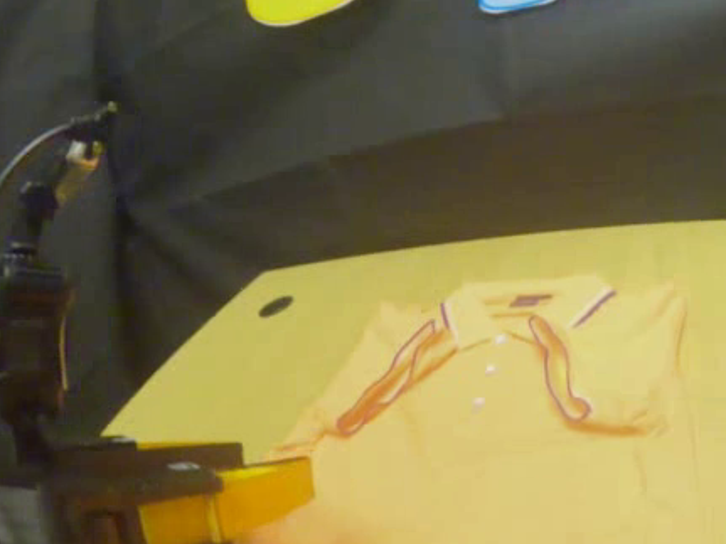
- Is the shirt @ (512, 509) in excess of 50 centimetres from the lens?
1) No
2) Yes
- 1)
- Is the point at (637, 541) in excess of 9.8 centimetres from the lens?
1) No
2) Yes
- 2)
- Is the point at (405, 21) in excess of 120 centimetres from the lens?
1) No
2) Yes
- 1)
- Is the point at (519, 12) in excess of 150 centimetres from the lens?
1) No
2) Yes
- 1)
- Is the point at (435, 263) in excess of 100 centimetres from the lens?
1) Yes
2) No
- 2)
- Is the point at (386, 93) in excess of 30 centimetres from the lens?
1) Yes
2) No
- 1)
